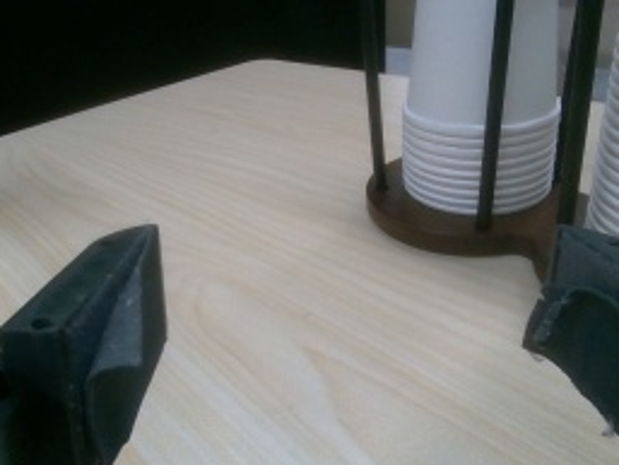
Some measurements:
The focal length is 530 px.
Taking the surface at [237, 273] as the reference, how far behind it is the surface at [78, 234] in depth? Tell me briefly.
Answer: The surface at [78, 234] is farther by 52 millimeters.
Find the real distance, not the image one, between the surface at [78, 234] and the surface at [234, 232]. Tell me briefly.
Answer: Somewhere around 97 millimeters.
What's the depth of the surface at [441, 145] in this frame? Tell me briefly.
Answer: 242 millimeters from the camera.
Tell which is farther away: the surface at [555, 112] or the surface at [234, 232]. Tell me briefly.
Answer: Farther: the surface at [234, 232]
